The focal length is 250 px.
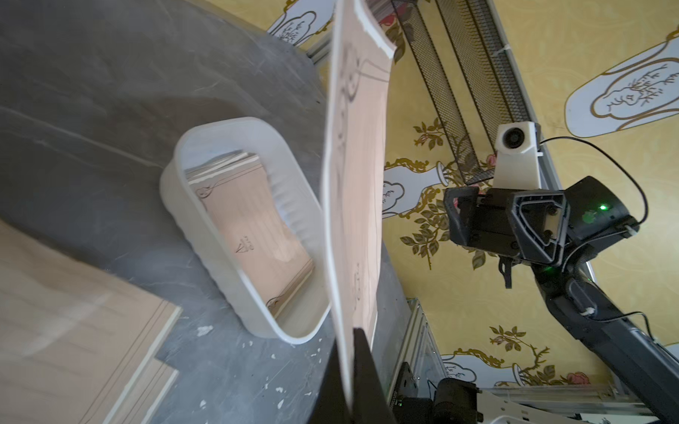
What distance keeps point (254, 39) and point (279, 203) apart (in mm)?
319

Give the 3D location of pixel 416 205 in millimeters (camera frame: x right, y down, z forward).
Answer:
(216, -19, 697)

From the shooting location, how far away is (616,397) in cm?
57.0

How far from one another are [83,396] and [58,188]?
0.472 ft

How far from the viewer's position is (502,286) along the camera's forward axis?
649mm

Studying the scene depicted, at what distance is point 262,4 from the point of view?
476 mm

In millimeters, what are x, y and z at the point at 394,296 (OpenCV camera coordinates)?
(139, 198, 638)

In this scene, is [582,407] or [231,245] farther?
[582,407]

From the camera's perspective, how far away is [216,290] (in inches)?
11.01

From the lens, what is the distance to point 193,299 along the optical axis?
258 millimetres

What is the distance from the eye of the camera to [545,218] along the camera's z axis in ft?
0.73

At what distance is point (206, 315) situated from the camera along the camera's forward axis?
265 mm

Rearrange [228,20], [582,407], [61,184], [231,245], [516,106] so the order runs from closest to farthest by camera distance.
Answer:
1. [61,184]
2. [231,245]
3. [228,20]
4. [516,106]
5. [582,407]

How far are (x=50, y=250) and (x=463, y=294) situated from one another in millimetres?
775

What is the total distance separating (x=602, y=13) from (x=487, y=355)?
78.1cm

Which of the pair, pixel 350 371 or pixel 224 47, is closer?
pixel 350 371

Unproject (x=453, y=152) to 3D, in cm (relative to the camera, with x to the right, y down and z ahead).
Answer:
(25.4, -12.6, 54.6)

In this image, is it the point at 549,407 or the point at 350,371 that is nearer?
the point at 350,371

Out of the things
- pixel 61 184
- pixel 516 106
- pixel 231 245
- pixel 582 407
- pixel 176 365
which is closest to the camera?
pixel 61 184

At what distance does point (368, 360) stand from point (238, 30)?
0.54 meters

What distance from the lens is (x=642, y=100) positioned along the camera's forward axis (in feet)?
1.50

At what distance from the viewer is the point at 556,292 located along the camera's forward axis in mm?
282

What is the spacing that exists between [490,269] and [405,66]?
541 mm
